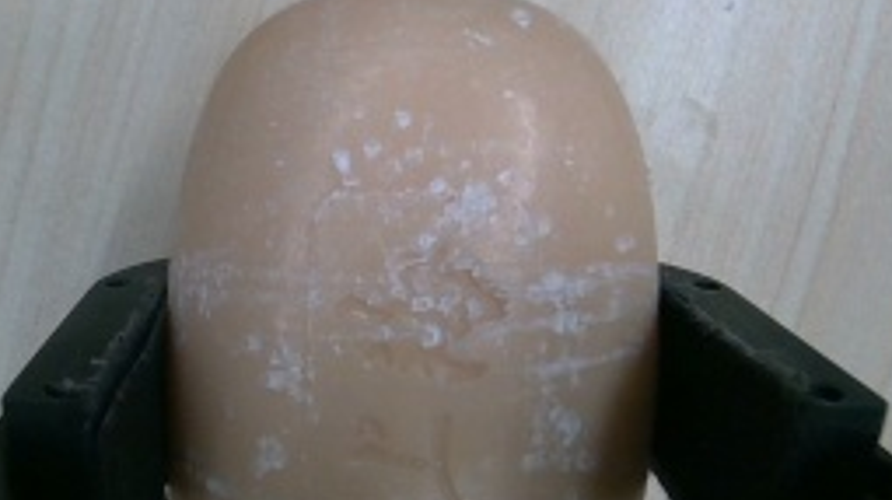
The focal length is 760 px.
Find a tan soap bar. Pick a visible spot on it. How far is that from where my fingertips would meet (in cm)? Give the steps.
Where the fingertips would meet: at (400, 316), depth ≈ 11.4 cm
Tan soap bar: at (414, 256), depth ≈ 7.3 cm
Forward = object depth - fingertip depth = 7.3 - 11.4 = -4.1 cm
Right of the fingertips ≈ -0.2 cm
Down from the fingertips ≈ -0.8 cm
Distance = √(forward² + right² + down²) = √((-4.1)² + (-0.2)² + (-0.8)²) = 4.2 cm
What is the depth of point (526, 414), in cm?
7.5
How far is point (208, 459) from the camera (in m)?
0.079
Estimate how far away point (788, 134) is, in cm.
13.5
